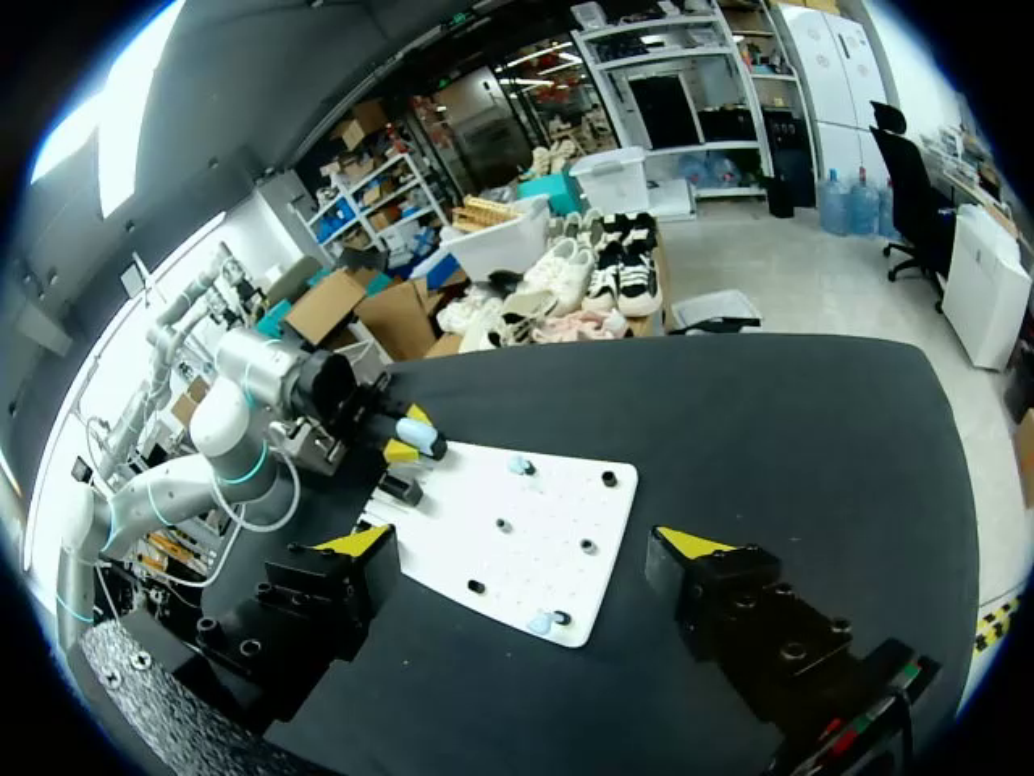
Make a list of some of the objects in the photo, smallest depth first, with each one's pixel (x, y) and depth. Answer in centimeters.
white pegboard: [529, 542], 27.2 cm
black sneaker: [638, 295], 77.6 cm
black sneaker: [601, 295], 84.3 cm
white sneaker: [569, 288], 91.2 cm
white sneaker: [542, 275], 95.6 cm
white plastic bin: [614, 181], 108.1 cm
cardboard box: [448, 345], 109.5 cm
white plastic bin: [516, 244], 113.0 cm
teal plastic bin: [563, 191], 119.9 cm
cardboard box: [320, 311], 124.7 cm
cardboard box: [396, 316], 159.9 cm
cardboard box: [354, 170], 287.2 cm
cardboard box: [380, 189], 295.3 cm
cardboard box: [385, 217], 331.6 cm

